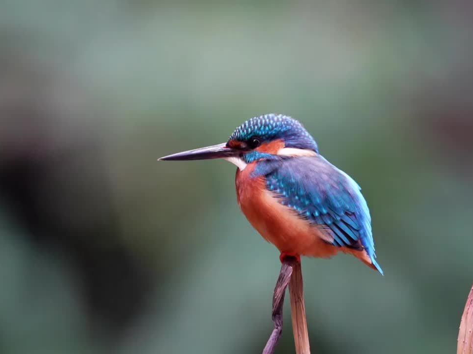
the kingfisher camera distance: 53.2 cm
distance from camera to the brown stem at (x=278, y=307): 47.0 cm
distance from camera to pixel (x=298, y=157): 53.8 cm
